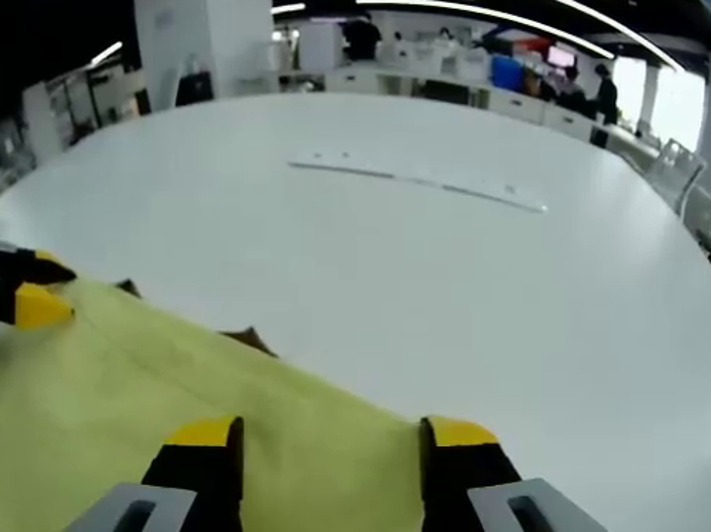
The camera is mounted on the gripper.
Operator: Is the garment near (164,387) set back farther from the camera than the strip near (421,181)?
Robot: no
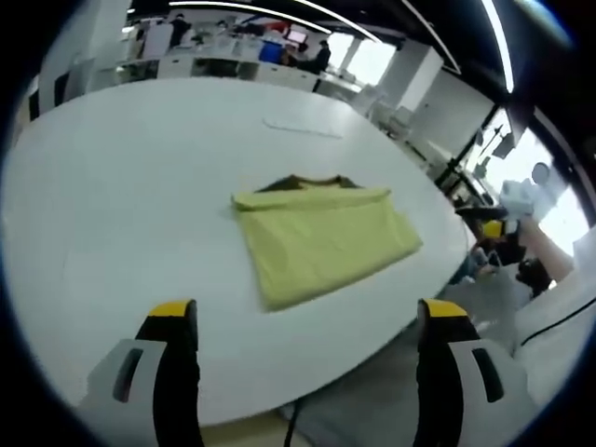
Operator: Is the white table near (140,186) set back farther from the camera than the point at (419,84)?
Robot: no
